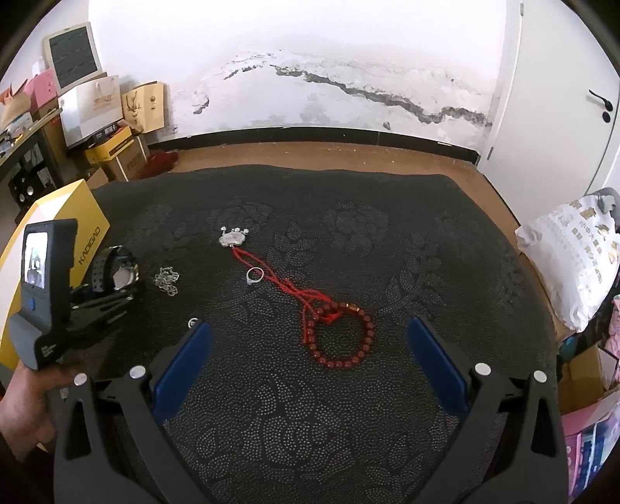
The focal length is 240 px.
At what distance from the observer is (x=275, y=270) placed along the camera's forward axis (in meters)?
0.260

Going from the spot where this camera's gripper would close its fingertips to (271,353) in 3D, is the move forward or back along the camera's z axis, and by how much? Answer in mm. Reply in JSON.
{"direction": "forward", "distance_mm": 72}

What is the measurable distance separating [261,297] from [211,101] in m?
1.528

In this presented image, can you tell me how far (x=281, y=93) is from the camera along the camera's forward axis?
3.922 ft

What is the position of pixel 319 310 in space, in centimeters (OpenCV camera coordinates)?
(0.8, 5.3, 22.1)

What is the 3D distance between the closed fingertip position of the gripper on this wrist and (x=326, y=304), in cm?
9.7

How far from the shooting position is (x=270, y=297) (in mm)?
239

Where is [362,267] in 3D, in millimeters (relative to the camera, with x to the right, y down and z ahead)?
(57, 15, 263)

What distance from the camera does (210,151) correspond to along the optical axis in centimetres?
141.6

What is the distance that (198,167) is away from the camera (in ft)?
4.165

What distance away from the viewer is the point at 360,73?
42.35 inches

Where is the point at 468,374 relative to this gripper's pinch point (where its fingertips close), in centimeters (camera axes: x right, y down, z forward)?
(5.5, 0.6, -6.7)

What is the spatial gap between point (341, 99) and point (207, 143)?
37.35 inches

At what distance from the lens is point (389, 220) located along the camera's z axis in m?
0.315

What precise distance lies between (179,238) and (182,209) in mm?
67

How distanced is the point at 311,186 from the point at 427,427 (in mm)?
349

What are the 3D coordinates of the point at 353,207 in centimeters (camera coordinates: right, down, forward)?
(5.9, -6.5, 32.8)

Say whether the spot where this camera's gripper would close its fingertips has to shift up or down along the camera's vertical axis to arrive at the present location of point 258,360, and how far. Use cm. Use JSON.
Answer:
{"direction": "down", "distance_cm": 5.9}

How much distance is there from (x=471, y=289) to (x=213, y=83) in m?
1.621

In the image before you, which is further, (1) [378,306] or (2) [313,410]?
(1) [378,306]

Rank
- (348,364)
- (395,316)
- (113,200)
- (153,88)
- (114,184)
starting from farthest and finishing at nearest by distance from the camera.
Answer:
(153,88) → (114,184) → (113,200) → (395,316) → (348,364)

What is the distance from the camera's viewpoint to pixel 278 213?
319 mm

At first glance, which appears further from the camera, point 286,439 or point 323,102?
point 323,102

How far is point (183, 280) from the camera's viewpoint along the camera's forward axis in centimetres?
24.8

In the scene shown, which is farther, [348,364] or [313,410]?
[348,364]

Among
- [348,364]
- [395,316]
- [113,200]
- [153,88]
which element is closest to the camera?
[348,364]

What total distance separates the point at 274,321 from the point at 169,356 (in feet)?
0.493
